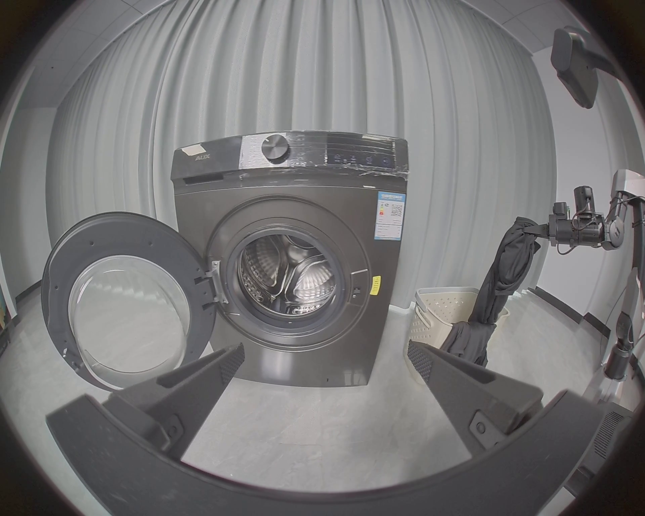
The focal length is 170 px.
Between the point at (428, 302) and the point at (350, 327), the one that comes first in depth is the point at (350, 327).
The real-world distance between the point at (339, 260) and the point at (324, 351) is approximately 31.6 cm.
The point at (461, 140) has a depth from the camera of 79.0 cm.
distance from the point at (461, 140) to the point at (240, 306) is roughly 147.5 cm
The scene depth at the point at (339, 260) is 43.3 cm.
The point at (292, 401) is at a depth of 54.9 cm.
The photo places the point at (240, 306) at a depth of 48.3 cm.
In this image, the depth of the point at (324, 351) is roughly 52.4 cm.
